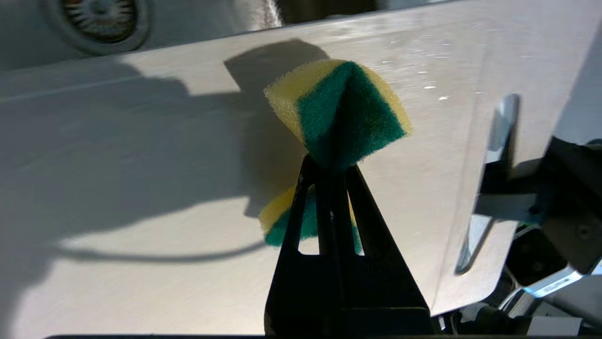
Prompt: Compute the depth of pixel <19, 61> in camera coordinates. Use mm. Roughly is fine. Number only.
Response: 370

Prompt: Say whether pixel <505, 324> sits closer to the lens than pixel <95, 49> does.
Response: No

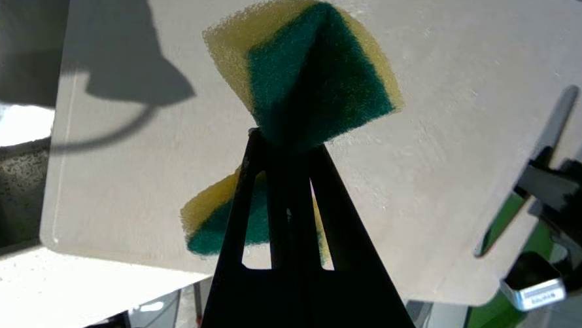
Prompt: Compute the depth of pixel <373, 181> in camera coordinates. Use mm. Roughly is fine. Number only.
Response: 318

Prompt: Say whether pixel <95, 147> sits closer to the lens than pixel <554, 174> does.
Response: Yes

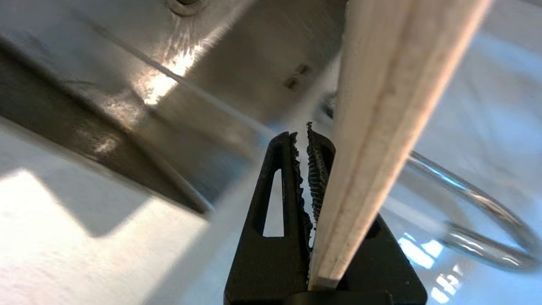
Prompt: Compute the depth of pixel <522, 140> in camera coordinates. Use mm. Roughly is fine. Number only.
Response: 497

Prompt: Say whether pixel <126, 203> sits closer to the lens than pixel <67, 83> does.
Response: Yes

